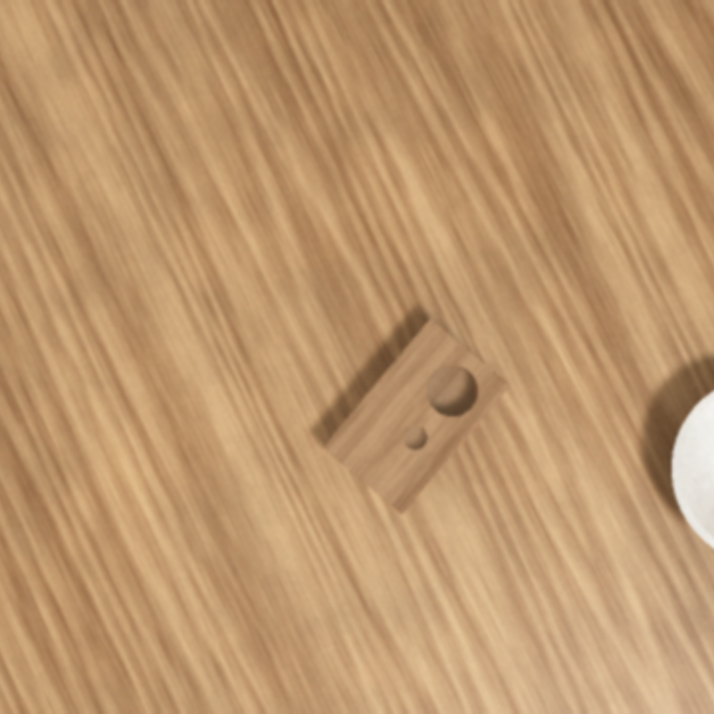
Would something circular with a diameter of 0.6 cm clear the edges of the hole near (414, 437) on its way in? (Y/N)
Y
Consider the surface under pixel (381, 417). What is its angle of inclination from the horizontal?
0°
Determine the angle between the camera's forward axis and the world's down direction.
4°
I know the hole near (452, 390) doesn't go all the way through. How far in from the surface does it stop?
1.0 cm
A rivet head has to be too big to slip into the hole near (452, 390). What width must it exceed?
2.4 cm
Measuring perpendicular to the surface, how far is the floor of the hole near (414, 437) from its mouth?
0.4 cm
